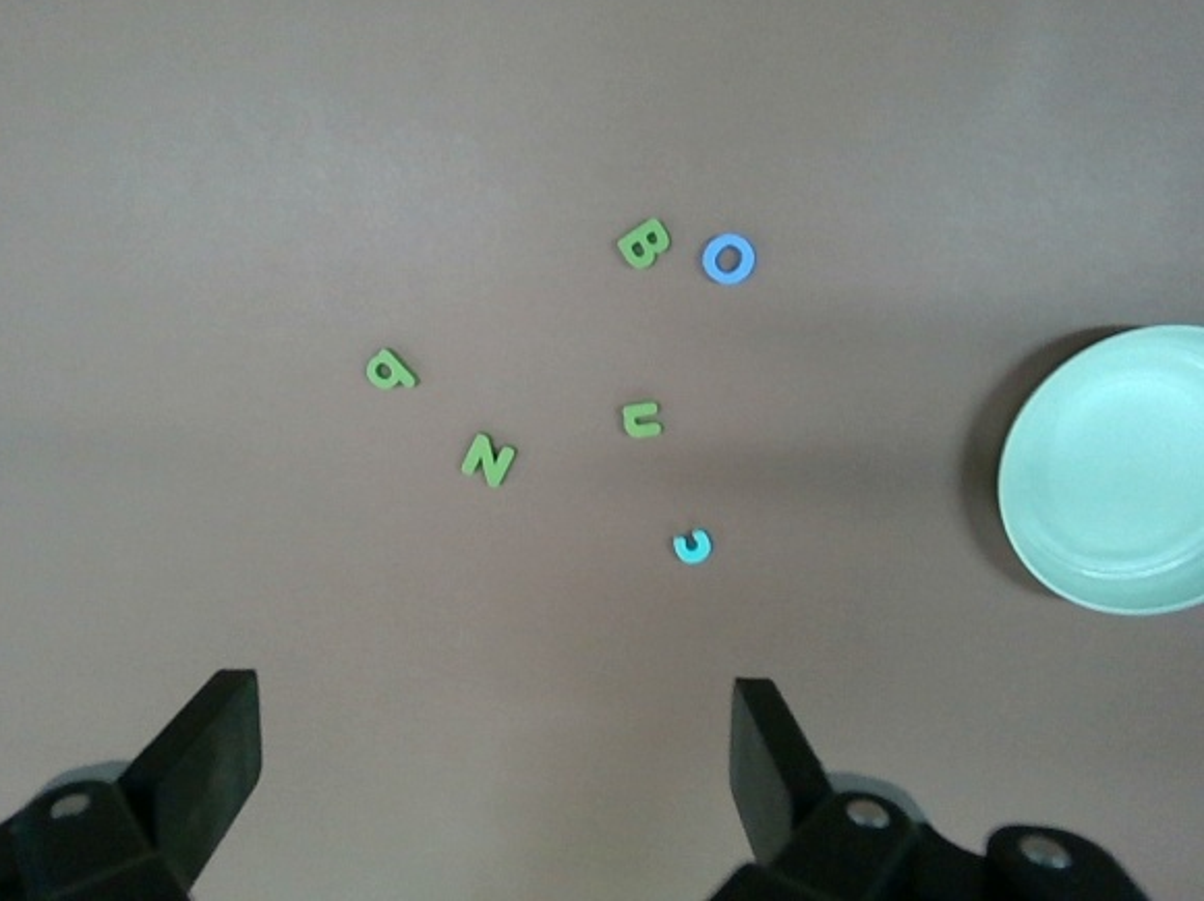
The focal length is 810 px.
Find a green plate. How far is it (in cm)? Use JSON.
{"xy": [1101, 485], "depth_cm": 54.7}
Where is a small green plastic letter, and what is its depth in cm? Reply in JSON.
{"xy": [492, 464], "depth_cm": 57.5}
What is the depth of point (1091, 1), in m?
0.499
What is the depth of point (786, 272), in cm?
54.1
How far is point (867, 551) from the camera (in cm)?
57.6
